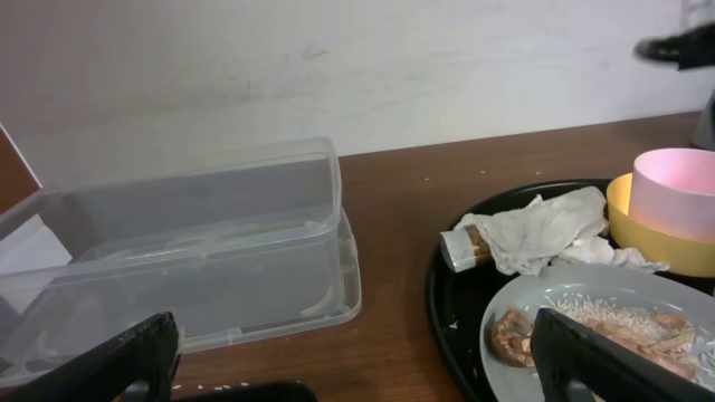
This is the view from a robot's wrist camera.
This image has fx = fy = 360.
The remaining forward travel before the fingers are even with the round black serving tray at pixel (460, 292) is 19 centimeters.
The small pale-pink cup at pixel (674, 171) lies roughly 35 centimeters from the fingertips.
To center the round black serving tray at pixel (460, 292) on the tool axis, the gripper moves 9 centimeters right and 14 centimeters down.
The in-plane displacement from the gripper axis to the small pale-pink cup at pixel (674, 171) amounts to 27 centimeters right and 4 centimeters down.
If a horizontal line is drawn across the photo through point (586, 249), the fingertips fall below it.
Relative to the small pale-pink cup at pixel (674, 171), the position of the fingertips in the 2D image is lower.
